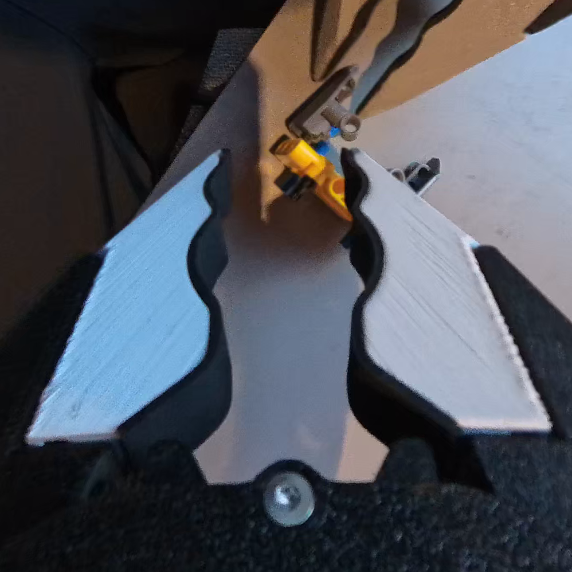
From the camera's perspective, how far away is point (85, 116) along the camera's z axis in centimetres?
25.7

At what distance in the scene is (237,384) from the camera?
0.644ft

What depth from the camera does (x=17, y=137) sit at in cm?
24.0

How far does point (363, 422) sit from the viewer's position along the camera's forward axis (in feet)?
0.271

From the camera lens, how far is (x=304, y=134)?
0.163 metres

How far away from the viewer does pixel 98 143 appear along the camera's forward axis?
0.875 feet

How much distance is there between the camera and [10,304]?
26.6cm

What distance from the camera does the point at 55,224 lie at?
262 millimetres

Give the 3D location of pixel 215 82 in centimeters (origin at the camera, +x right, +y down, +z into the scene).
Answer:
(-7.5, -21.8, 45.8)

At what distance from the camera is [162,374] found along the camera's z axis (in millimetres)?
73

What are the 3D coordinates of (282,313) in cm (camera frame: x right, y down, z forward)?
(-0.2, 0.9, 19.3)

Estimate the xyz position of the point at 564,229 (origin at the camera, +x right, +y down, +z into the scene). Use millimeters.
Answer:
(130, -28, 212)
